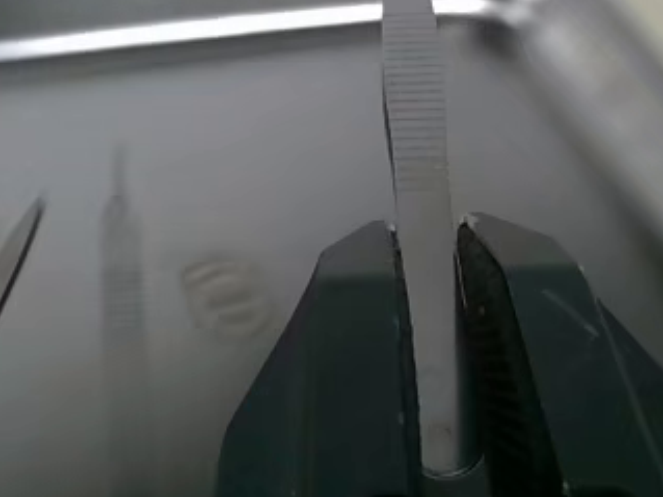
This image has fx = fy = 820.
How far from the camera would you say the ribbed tweezers seen at (414,80) is? Approximately 10.6 cm.
How far off is pixel (531,296) from the ribbed tweezers seen at (414,80)? My estimate is 4.1 cm.
How far away does pixel (333,373) sit from the point where this was shot? That's 6.8 cm.
Along the viewing direction, how far away is pixel (456,427)? The depth is 8.4 cm.
From this vantage point, how far off is pixel (531,296)? The camera is 7.5 cm from pixel (531,296).
Of pixel (508,394) and pixel (248,256), which lies nearer to the camera? Closer: pixel (508,394)
So how far away from us is pixel (566,350) in this picture? Around 6.9 cm.
Tell me the distance from the camera to pixel (639,88). Around 26.7 cm.
